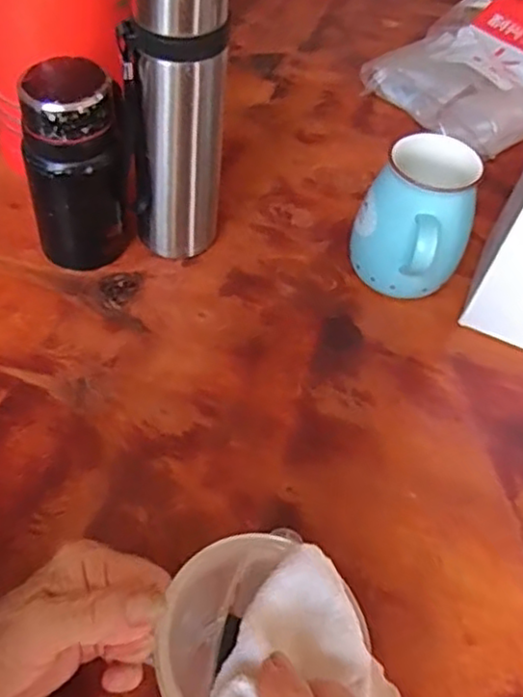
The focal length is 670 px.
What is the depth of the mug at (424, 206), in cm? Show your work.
Endpoints: (451, 137), (383, 295)
Actual size ≈ 12.9 cm
Apparent size = √((451 − 383)² + (295 − 137)²) = 172 px
Distance = focal length × actual size / apparent size = 670 × 12.9 / 172 = 50.2 cm
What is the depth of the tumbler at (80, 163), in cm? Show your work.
Endpoints: (64, 56), (87, 271)
Actual size ≈ 16.4 cm
Apparent size = √((87 − 64)² + (271 − 56)²) = 216 px
Distance = focal length × actual size / apparent size = 670 × 16.4 / 216 = 50.9 cm
